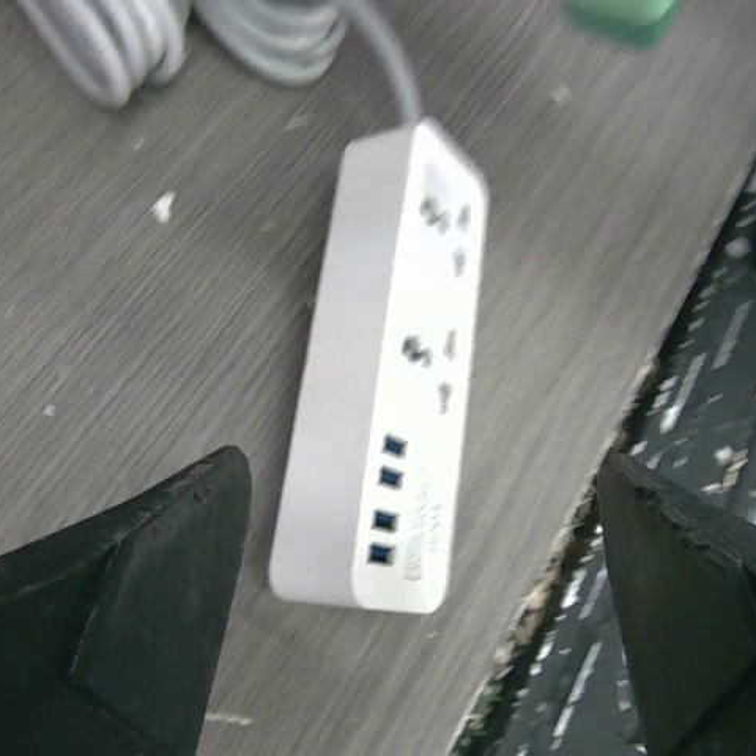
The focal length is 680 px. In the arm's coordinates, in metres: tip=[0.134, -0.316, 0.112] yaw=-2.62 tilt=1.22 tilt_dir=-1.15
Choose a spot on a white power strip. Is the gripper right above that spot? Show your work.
White power strip: at (361, 552)
Going straight down, the gripper lands at: (378, 498)
Error right in the image ≈ -0.004 m
Error up in the image ≈ -0.015 m
Image right, in the arm's axes = (cos(yaw), sin(yaw)) = (cos(-2.62), sin(-2.62)) = (-0.867, -0.498)
Image up, in the arm's axes = (-sin(yaw), cos(yaw)) = (0.498, -0.867)
Move = error right × image right + error up × image up = -0.004 × (-0.867, -0.498) + (-0.015) × (0.498, -0.867) = (-0.004, 0.015) m
Target = tip + move = (0.134, -0.316) + (-0.004, 0.015) = (0.130, -0.301) m
Length of the move = √((-0.004)² + 0.015²) = 0.016 m
Lined up (within 0.02 m)? 0.016 < 0.02, so yes
